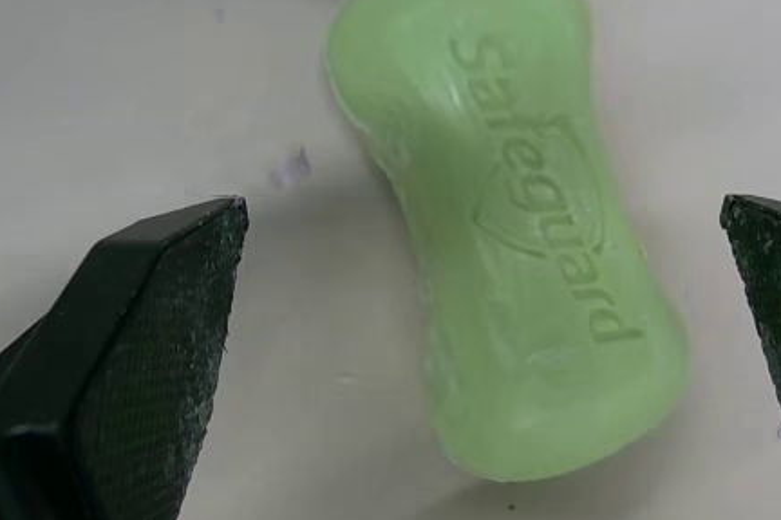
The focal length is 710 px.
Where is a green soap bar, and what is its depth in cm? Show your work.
Location: (505, 215)
Edges: (412, 244), (616, 182)
Size in the image = √((616 - 412)² + (244 - 182)²) = 213 px
True size ≈ 3.7 cm
Depth = focal length · true size / size in the image = 710 · 3.7 / 213 = 12.3 cm
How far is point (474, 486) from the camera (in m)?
0.11
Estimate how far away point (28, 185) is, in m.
0.11
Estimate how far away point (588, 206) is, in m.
0.12
